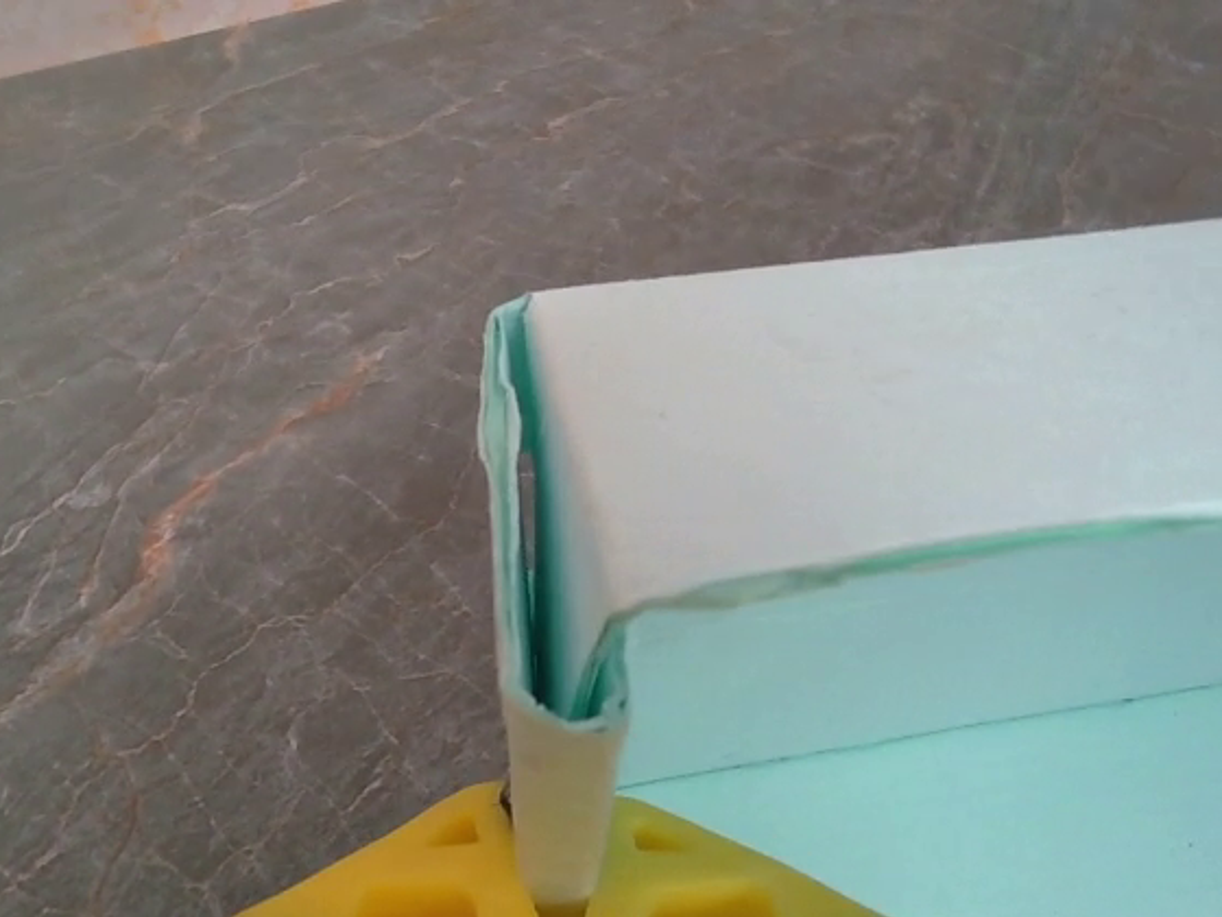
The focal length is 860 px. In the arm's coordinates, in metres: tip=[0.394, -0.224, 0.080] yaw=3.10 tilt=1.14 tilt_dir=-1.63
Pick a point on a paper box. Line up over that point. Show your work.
Paper box: pixel (891, 540)
Spot straight below the gripper: (563, 843)
Error right in the image ≈ 0.022 m
Error up in the image ≈ 0.003 m
Image right, in the arm's axes = (cos(yaw), sin(yaw)) = (cos(3.10), sin(3.10)) = (-0.999, 0.042)
Image up, in the arm's axes = (-sin(yaw), cos(yaw)) = (-0.042, -0.999)
Move = error right × image right + error up × image up = 0.022 × (-0.999, 0.042) + 0.003 × (-0.042, -0.999) = (-0.022, -0.002) m
Goal = tip + move = (0.394, -0.224) + (-0.022, -0.002) = (0.372, -0.226) m
Distance to move = √((-0.022)² + (-0.002)²) = 0.022 m
Lined up before moving (within 0.02 m)? 0.022 ≥ 0.02, so no
